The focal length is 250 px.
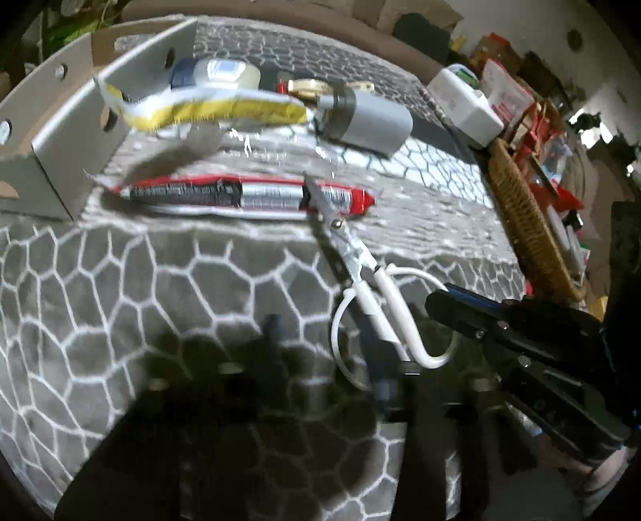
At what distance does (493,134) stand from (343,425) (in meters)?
0.553

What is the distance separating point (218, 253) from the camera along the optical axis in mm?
133

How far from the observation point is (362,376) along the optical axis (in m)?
0.134

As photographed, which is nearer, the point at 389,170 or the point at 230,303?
the point at 230,303

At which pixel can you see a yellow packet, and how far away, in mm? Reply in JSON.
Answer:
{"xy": [224, 108], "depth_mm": 135}

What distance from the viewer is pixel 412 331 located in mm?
122

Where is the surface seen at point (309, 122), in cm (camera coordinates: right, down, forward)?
(-1.0, -13.4, 21.9)

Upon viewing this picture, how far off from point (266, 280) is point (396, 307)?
7.4 cm

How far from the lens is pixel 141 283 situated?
0.356 feet

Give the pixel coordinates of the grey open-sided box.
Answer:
(60, 132)

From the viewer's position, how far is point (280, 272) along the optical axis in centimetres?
14.4

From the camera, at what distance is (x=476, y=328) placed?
102 mm

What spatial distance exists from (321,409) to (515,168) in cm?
38.0

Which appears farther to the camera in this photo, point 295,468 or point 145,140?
point 145,140

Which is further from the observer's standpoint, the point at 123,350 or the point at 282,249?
the point at 282,249

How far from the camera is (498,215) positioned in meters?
0.304

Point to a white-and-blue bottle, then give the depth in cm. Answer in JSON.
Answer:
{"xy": [224, 72], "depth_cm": 15.1}

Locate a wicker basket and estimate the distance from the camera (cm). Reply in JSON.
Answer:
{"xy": [521, 225], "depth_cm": 26.8}

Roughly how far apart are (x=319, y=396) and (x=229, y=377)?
4.9 centimetres

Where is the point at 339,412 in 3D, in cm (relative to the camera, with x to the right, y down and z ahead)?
(1.1, 8.6, 11.9)

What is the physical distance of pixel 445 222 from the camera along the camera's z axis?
232 mm

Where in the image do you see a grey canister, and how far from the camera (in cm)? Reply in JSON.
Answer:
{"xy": [369, 120], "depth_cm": 19.1}

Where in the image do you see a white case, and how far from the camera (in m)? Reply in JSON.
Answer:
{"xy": [469, 108], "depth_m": 0.333}
